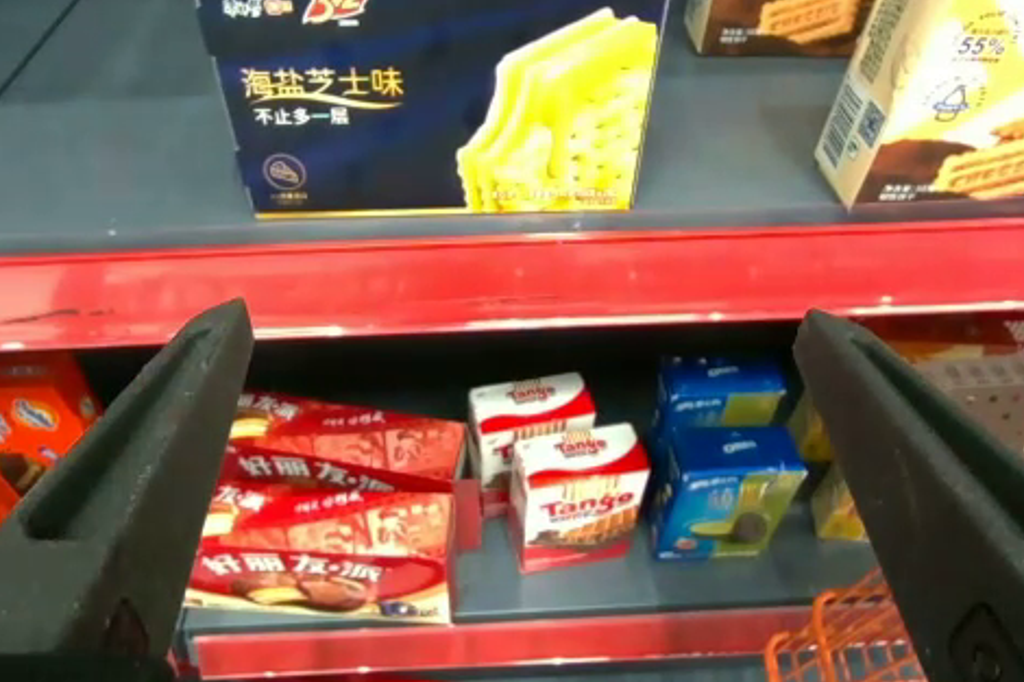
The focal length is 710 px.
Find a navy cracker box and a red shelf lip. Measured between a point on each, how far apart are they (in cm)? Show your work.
Navy cracker box: pixel (434, 77), depth ≈ 26.8 cm
Red shelf lip: pixel (663, 275), depth ≈ 33.5 cm
Difference in the image plane ≈ 12.4 cm
Depth difference = 33.5 − 26.8 = 6.7 cm
Total distance = √(difference in the image plane² + depth difference²) = √(12.4² + 6.7²) = 14.1 cm
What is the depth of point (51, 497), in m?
0.079
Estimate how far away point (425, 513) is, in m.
0.520
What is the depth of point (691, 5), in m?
0.439
